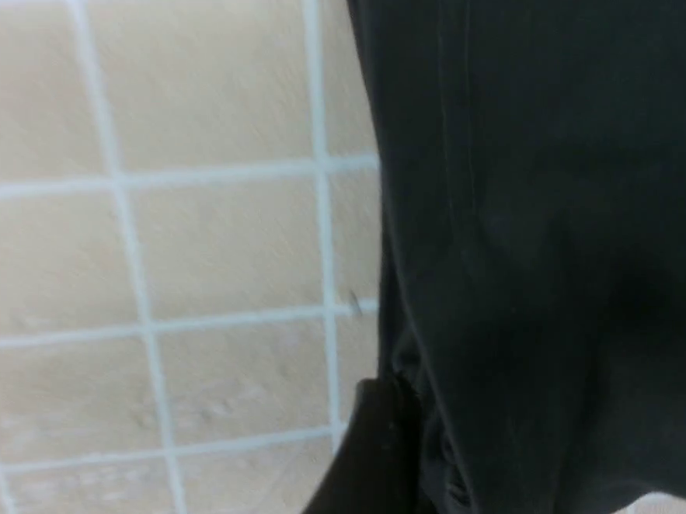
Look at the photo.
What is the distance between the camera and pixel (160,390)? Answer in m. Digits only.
0.193
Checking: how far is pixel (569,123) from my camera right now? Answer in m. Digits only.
0.165
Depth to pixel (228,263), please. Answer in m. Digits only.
0.179
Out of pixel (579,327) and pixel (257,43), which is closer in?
pixel (257,43)
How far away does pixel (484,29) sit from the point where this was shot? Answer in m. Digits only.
0.158
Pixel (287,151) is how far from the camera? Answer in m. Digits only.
0.168
